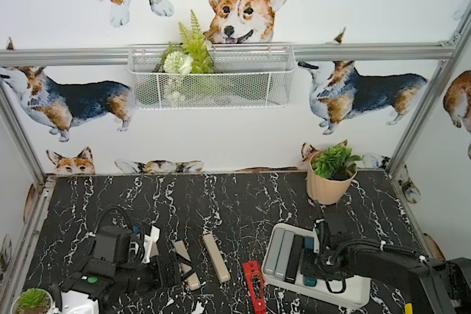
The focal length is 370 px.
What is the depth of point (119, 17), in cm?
89.0
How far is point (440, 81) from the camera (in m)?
1.006
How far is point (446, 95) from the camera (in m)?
1.020
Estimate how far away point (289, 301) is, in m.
0.951
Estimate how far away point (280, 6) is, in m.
0.885
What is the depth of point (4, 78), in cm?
99.7
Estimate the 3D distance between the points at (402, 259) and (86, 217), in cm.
86.6
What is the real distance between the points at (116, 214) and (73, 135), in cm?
27.8
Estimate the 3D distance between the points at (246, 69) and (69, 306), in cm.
71.3
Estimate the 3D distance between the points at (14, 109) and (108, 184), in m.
0.346
